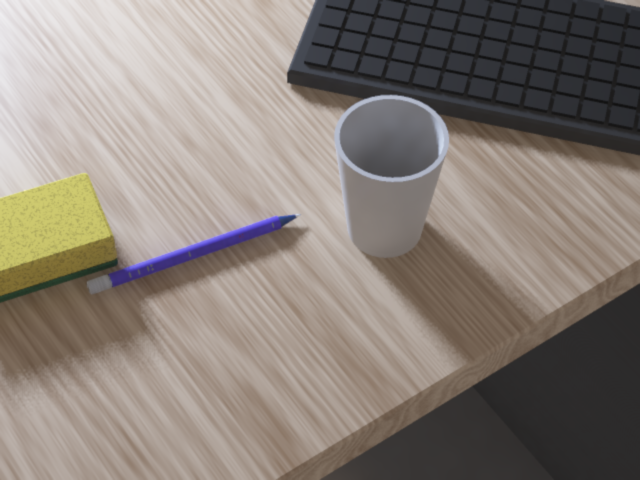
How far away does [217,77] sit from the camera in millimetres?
996

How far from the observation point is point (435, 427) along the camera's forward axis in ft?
5.938

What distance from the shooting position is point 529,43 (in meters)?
0.996

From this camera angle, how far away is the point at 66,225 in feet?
2.886

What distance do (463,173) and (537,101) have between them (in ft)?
0.238

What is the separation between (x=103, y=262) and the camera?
0.889 meters

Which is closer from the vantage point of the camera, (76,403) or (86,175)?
(76,403)

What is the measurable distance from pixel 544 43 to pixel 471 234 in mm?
165

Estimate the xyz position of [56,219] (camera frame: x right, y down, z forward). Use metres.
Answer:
(-0.161, -0.013, 0.882)

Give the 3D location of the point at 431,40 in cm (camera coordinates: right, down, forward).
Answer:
(7.7, -13.8, 99.6)

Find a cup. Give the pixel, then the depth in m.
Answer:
(391, 152), 0.898 m

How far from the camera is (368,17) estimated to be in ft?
3.311

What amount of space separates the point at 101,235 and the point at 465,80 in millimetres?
272

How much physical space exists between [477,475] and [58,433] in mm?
1020

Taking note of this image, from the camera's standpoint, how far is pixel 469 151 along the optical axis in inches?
37.72

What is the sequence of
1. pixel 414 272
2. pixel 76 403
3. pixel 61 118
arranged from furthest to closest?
pixel 61 118 > pixel 414 272 > pixel 76 403

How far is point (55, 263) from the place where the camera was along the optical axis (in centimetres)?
87.1

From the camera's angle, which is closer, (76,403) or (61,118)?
(76,403)
